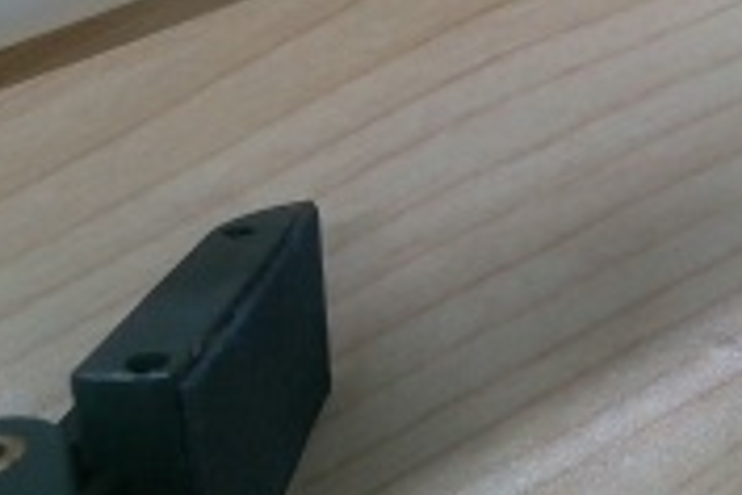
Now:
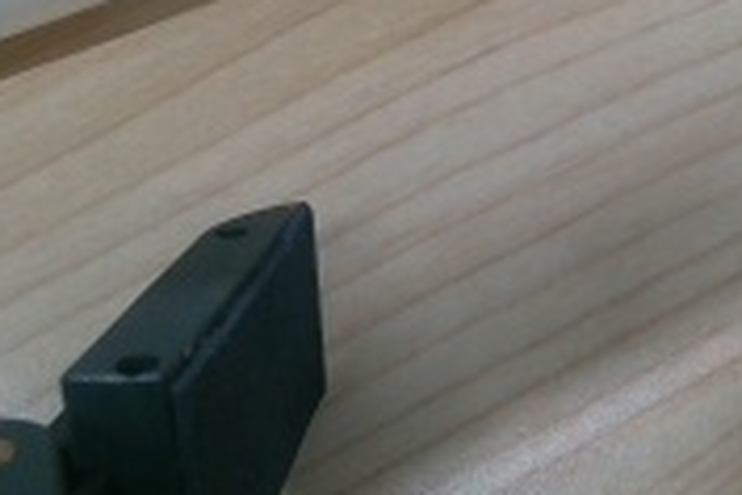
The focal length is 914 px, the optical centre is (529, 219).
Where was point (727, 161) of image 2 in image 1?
[734, 170]
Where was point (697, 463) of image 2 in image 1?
[705, 475]
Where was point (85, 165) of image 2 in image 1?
[90, 174]
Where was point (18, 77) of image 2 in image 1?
[23, 85]
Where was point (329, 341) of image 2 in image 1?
[334, 352]
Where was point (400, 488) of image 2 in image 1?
out of view
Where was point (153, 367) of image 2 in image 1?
on the gripper
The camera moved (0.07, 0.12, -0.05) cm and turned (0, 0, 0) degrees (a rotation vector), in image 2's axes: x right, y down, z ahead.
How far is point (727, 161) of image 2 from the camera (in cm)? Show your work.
In image 1: (734, 170)
Lens distortion: small
Corrected for the turn = (734, 170) rotated by (0, 0, 0) degrees = (734, 170)
Shift in y = 170 − 161 = 9 px, too small to triangulate
Estimated depth ≈ 12.0 cm
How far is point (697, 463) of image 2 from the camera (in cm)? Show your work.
In image 1: (705, 475)
Lens distortion: small
Corrected for the turn = (705, 475) rotated by (0, 0, 0) degrees = (705, 475)
Shift in y = 475 − 463 = 12 px
Pixels from centre = 475 − 219 = 256 px
Depth = (focal length × move down − pixels from centre × move ahead) ÷ shift = (914 × 0.12 − 256 × (-0.05)) ÷ 12 = (109.68 − (-12.8)) ÷ 12 = 122.48 ÷ 12 = 10.2 cm
